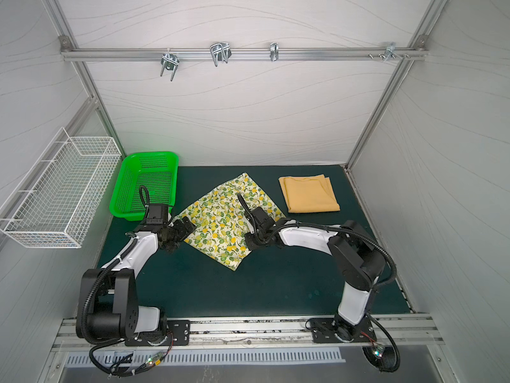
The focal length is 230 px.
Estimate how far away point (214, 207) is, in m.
1.051
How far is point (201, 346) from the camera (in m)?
0.728
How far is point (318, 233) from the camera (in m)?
0.570
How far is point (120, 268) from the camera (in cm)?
46.3
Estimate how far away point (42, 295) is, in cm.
69.1
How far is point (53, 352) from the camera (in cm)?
72.1
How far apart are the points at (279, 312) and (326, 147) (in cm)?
81.0
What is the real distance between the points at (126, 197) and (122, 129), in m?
0.315
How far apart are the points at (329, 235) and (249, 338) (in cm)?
45.2
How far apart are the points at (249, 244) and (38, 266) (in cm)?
65.0
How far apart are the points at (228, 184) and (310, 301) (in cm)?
61.2
